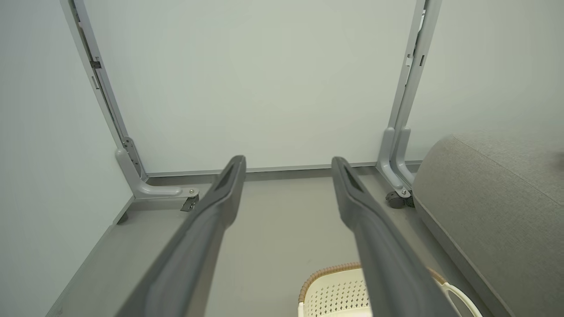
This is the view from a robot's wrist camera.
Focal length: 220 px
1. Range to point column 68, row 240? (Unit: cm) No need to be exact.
It's about 49 centimeters away.
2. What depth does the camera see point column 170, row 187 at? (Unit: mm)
About 799 millimeters.
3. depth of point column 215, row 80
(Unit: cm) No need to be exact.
I'd say 71 centimeters.
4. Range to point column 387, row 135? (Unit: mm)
869 millimeters.
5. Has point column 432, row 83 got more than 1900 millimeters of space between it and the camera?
Nope
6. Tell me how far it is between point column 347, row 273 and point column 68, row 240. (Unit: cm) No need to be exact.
Around 66 centimeters, point to point.
